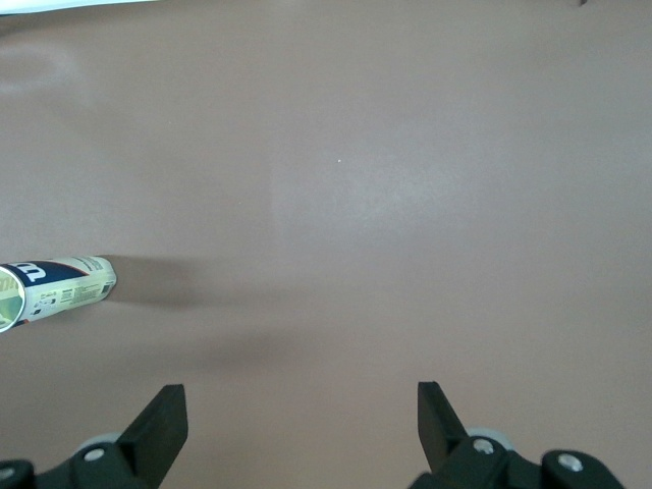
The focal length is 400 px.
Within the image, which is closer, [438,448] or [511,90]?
[438,448]

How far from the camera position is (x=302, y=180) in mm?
632

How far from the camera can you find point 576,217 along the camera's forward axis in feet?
2.100

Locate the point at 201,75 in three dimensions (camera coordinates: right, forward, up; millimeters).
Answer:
(-203, 625, 272)

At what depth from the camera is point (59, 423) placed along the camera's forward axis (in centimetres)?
63.7

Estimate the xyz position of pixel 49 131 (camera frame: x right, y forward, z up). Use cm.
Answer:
(-44.6, 62.4, 18.3)

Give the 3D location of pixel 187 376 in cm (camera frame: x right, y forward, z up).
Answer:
(-22.8, 63.8, -21.2)

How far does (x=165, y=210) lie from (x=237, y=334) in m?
0.231

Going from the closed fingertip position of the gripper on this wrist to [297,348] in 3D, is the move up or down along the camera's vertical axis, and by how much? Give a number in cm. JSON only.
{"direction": "down", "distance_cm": 10.7}

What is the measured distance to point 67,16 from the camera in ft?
2.030

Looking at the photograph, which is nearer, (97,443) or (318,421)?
(97,443)

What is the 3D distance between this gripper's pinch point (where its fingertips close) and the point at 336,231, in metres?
0.479

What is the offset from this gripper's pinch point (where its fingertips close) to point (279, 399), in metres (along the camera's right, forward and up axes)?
(-0.069, 0.477, -0.191)

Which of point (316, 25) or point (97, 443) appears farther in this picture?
point (316, 25)

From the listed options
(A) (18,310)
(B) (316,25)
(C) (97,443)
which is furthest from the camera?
(B) (316,25)

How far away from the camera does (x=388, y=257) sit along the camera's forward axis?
637 millimetres

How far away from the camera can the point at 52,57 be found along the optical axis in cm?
62.0

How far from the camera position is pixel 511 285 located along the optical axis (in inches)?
25.26

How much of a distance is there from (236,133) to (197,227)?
6.41 inches

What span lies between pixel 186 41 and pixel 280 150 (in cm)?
22.9

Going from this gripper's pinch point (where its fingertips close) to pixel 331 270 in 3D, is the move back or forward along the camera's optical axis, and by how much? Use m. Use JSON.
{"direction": "forward", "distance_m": 0.473}

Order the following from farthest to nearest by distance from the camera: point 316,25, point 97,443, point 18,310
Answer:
point 316,25
point 18,310
point 97,443

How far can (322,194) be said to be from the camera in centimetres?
63.3

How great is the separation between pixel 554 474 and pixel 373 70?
2.076 feet

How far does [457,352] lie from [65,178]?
69.4cm

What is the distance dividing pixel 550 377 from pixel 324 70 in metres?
0.623

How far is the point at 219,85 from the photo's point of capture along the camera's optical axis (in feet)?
2.053
